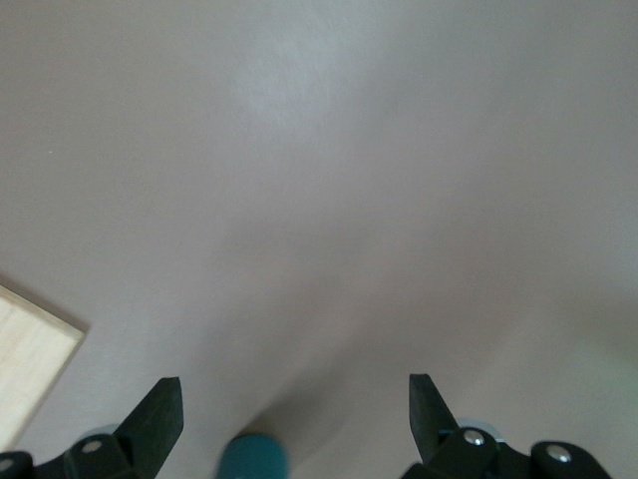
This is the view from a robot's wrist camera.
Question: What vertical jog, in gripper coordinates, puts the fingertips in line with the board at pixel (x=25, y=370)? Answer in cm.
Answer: down 8.8 cm

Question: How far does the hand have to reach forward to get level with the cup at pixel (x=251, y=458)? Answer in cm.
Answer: 19.2 cm

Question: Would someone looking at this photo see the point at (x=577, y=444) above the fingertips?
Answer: no

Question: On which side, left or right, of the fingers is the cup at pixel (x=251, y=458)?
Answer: left

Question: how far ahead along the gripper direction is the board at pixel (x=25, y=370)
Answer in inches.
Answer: 7.8 in

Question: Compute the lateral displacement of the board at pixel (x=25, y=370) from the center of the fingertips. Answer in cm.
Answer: left 27.2 cm

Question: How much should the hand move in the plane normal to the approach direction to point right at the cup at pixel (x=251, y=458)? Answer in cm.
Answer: left 5.6 cm / down 17.6 cm

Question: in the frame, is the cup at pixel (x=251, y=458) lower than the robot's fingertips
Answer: yes

